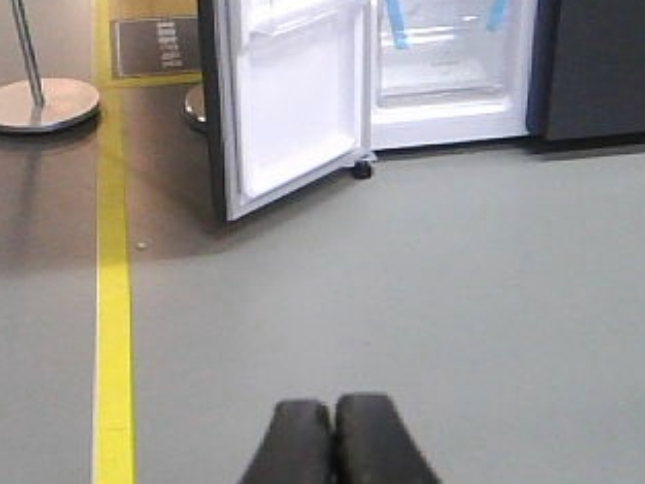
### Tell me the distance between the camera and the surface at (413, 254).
181 cm

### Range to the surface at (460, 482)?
134 cm

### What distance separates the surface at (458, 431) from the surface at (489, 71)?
95 cm

